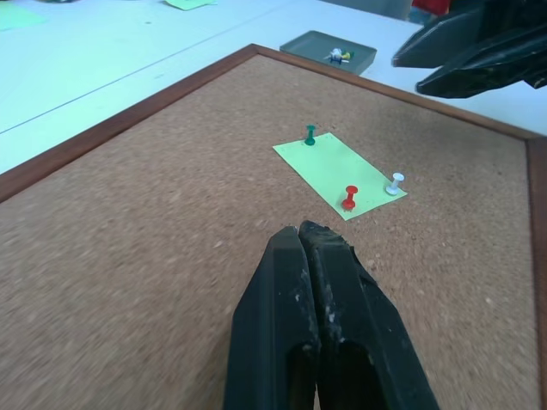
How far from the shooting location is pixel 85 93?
276mm

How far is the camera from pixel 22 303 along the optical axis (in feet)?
0.45

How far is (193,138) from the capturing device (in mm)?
232

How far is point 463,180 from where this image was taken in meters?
0.23

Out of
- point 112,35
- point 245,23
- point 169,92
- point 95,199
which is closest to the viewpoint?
point 95,199

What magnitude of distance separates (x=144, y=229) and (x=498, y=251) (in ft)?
0.63

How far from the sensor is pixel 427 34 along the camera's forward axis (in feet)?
0.61

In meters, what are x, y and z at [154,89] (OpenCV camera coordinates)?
(-0.103, -0.100, 0.292)

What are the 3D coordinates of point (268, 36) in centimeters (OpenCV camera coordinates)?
(-0.6, -21.1, 42.4)

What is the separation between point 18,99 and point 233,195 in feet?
0.66

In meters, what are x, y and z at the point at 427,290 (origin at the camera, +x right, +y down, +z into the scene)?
(0.075, 0.042, 0.164)

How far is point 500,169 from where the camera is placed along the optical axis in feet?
0.81

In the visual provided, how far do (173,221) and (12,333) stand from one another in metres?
0.08

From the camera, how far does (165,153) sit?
0.22 m

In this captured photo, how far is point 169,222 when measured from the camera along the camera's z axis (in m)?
0.18

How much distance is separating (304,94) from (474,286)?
0.20 metres

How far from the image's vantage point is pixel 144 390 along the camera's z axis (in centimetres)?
12.0

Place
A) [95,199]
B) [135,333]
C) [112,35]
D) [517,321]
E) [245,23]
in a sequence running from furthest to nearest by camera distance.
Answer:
1. [245,23]
2. [112,35]
3. [95,199]
4. [517,321]
5. [135,333]

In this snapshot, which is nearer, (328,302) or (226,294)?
(328,302)

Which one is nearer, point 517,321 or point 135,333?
point 135,333

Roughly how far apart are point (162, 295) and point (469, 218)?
179mm

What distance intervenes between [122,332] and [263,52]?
1.020 feet

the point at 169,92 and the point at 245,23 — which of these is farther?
the point at 245,23
